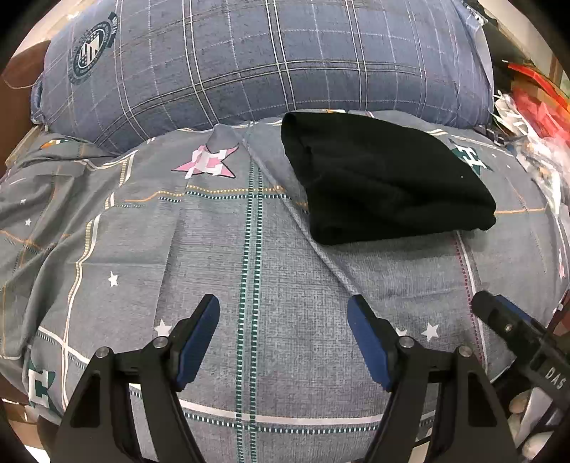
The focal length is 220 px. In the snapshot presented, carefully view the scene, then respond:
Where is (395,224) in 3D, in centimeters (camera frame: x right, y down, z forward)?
(7.9, -1.1, 13.9)

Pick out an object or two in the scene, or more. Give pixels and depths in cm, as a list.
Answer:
- grey star-printed bed cover (250, 285): 16.8 cm
- black soft-knit pants (385, 178): 13.1 cm
- blue plaid pillow (250, 60): 29.0 cm

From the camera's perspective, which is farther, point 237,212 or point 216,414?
point 237,212

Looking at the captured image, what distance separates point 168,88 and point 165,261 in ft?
1.112

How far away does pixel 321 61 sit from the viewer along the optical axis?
0.302m

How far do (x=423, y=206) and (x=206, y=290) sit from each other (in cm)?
18.1

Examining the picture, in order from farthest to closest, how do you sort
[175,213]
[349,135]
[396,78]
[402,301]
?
1. [396,78]
2. [175,213]
3. [349,135]
4. [402,301]

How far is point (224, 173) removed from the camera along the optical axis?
0.799 feet

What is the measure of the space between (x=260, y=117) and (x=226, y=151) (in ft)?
0.522

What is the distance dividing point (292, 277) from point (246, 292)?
0.038 metres

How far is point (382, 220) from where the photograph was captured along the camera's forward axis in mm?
142

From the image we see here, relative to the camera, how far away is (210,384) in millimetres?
130

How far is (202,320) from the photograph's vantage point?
0.290ft

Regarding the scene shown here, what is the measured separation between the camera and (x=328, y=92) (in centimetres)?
34.8

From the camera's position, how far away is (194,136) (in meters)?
0.324

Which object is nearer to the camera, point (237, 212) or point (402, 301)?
point (402, 301)

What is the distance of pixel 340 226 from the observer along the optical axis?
0.154 meters

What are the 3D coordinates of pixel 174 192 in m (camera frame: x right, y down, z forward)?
(-0.127, -0.054, 0.227)
